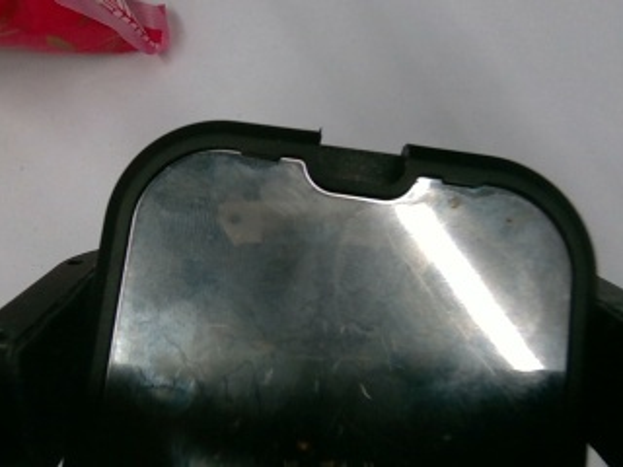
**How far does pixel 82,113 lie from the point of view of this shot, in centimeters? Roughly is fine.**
15 cm.

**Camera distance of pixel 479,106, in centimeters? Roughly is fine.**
17 cm.

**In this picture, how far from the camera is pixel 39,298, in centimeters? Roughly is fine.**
7 cm.

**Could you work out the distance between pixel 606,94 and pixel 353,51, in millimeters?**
100 mm.

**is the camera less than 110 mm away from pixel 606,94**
No.

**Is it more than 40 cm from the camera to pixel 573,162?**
No.

